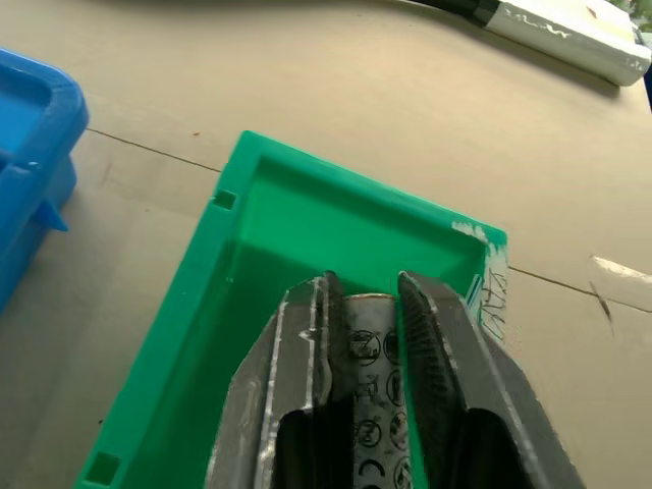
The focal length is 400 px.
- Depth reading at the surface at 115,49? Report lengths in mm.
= 239
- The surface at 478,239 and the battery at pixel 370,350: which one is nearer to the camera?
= battery at pixel 370,350
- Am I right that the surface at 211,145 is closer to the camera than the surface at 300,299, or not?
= no
